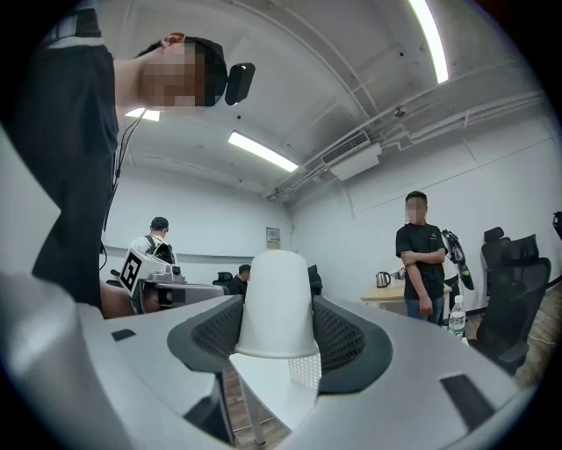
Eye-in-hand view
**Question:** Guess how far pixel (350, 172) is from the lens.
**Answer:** 243.5 cm

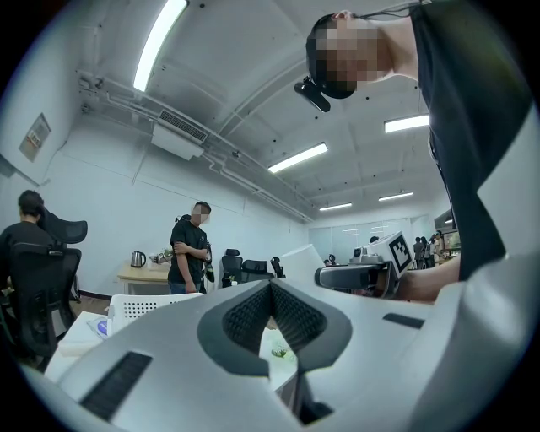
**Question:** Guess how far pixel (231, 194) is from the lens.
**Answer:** 344.3 cm

